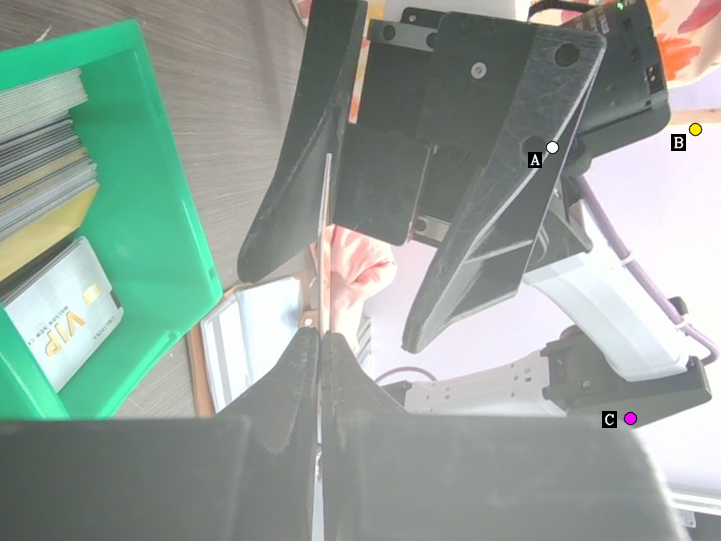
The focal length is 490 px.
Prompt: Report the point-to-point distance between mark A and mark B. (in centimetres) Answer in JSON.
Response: {"answer_cm": 73.8}

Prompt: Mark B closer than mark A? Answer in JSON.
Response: {"answer": false}

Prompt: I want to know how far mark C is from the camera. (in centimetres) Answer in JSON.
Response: {"answer_cm": 44.4}

